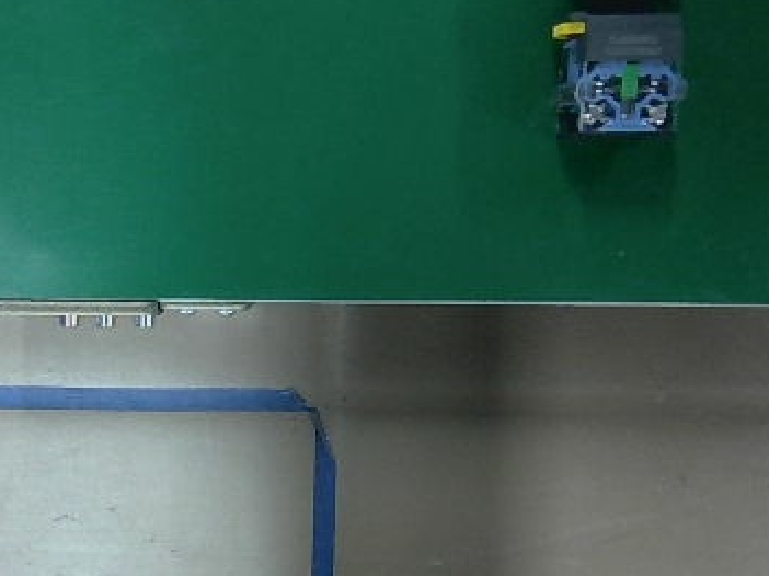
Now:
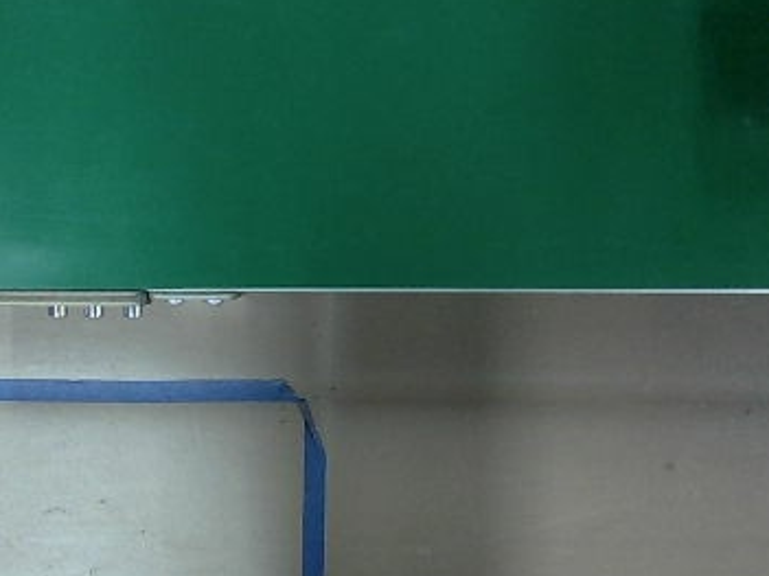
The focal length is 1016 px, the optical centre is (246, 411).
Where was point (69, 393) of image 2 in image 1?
[79, 401]
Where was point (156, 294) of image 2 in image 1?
[167, 304]
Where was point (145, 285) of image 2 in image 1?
[155, 296]
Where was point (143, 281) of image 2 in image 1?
[153, 291]
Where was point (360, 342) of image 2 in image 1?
[371, 352]
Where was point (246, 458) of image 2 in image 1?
[256, 468]
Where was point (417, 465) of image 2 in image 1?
[428, 475]
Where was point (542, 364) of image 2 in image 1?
[554, 375]
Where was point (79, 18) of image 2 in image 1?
[93, 27]
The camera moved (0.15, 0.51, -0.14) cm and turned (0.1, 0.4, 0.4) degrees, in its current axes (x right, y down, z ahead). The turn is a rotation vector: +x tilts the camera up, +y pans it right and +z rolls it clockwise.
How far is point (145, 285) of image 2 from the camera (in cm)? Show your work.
Match in image 1: (155, 296)
Lens distortion: small
Without the rotation = (155, 296) rotated by (-0.1, -0.4, -0.4) degrees = (147, 298)
Disparity in y = 298 − 285 = 13 px
Pixels from centre = 298 − 411 = -113 px
Depth = (focal length × move down − pixels from centre × move ahead) / disparity = (1016 × 0.51 − (-113) × (-0.14)) / 13 = (518.16 − 15.82) / 13 = 502.34 / 13 = 38.6 cm
